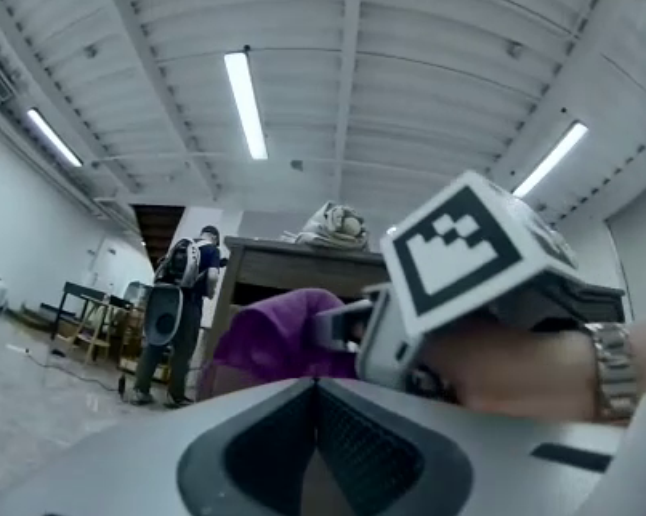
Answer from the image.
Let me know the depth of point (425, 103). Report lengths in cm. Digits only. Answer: 204.6
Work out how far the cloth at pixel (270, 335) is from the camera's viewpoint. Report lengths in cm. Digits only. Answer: 19.6
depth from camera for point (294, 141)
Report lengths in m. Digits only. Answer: 2.692
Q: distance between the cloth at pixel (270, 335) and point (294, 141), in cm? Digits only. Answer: 289.6
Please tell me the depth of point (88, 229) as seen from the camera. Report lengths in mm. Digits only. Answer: 3606
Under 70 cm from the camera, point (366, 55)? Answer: nope
